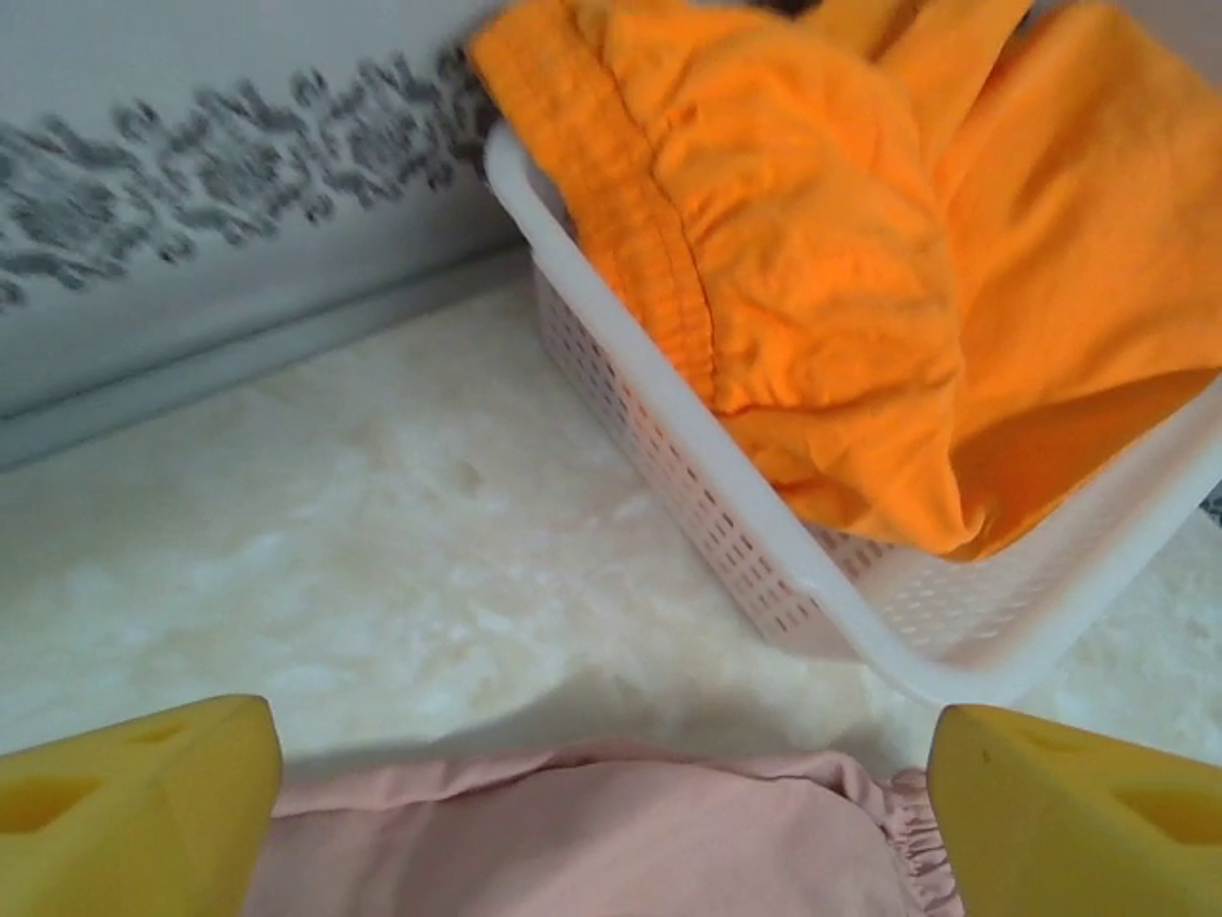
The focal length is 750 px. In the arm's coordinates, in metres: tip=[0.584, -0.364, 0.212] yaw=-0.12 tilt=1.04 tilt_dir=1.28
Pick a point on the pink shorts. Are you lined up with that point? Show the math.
Pink shorts: pixel (592, 841)
Where the gripper would land if it went straight down: (438, 860)
Offset right in the picture ≈ 0.050 m
Offset up in the picture ≈ 0.007 m
Picture right, in the arm's axes = (cos(yaw), sin(yaw)) = (cos(-0.12), sin(-0.12)) = (0.993, -0.120)
Picture up, in the arm's axes = (-sin(yaw), cos(yaw)) = (0.120, 0.993)
Move = offset right × picture right + offset up × picture up = 0.050 × (0.993, -0.120) + 0.007 × (0.120, 0.993) = (0.050, 0.001) m
New position = tip + move = (0.584, -0.364) + (0.050, 0.001) = (0.634, -0.363) m
Length of the move = √(0.050² + 0.001²) = 0.050 m
Lined up (within 0.02 m)? 0.050 ≥ 0.02, so no
